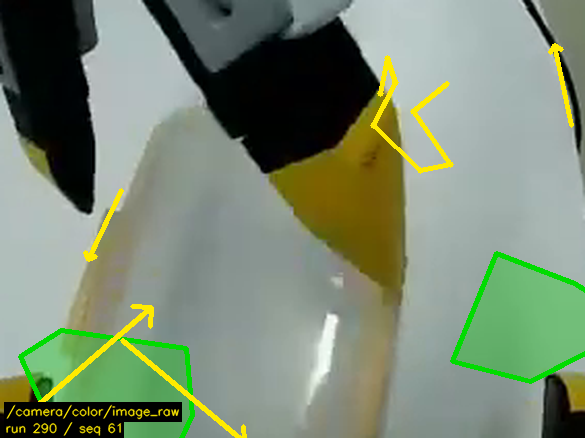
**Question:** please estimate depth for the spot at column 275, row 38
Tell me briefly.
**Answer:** 2.9 in from the camera.

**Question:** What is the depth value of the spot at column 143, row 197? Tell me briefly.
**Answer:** 10.1 in, roughly.

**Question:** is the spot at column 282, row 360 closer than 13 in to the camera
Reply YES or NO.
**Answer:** YES.

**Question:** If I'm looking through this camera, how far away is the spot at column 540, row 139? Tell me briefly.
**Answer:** Roughly 9.2 in from the viewpoint.

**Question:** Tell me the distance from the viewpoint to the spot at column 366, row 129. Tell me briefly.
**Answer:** Estimated at 3.4 in.

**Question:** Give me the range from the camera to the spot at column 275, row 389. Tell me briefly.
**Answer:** 7.9 in from the camera.

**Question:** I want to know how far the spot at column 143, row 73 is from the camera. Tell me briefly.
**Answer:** Looks like 11.9 in.

